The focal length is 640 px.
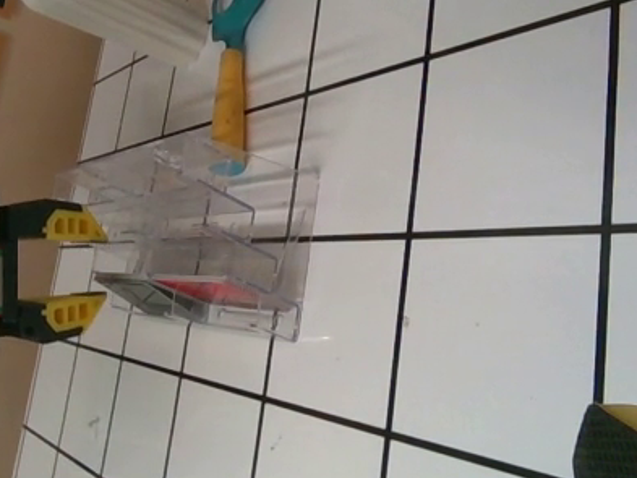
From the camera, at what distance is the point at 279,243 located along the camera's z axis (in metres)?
0.418

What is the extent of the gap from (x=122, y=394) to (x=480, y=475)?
0.341 metres

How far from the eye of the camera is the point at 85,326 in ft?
1.369

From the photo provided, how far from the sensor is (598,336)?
10.31 inches

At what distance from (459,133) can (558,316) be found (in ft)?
0.344

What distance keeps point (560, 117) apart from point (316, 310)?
0.169 metres

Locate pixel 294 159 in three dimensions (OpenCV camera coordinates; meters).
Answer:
(-0.017, -0.053, 0.424)

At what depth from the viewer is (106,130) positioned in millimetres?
684

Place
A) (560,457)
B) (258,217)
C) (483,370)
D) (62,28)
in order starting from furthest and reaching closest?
(62,28) → (258,217) → (483,370) → (560,457)

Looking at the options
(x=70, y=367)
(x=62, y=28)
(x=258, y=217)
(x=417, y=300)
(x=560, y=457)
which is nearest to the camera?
(x=560, y=457)

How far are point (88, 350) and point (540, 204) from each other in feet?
1.505

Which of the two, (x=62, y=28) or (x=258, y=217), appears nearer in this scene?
(x=258, y=217)

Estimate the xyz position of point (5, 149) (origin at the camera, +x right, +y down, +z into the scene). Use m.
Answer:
(-0.380, -0.108, 0.738)

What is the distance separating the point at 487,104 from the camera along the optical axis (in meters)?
0.321

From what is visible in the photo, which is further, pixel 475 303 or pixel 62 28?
pixel 62 28

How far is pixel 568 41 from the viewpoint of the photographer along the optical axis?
0.296 m

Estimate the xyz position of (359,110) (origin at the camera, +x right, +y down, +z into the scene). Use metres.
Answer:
(0.024, -0.078, 0.389)

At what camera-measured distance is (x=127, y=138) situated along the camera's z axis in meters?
0.633

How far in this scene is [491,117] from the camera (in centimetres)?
31.8

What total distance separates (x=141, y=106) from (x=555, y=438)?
498mm

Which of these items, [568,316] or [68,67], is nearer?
[568,316]

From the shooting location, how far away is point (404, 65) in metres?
0.369

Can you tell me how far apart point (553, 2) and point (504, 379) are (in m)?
0.174
